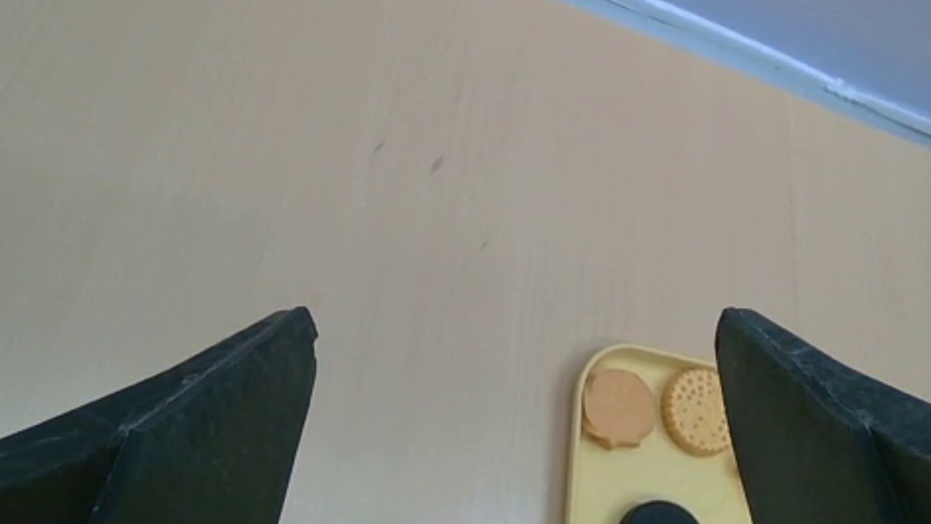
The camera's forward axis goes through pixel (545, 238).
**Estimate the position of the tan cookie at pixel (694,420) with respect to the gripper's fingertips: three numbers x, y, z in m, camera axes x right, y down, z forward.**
[0.089, 0.084, 0.279]

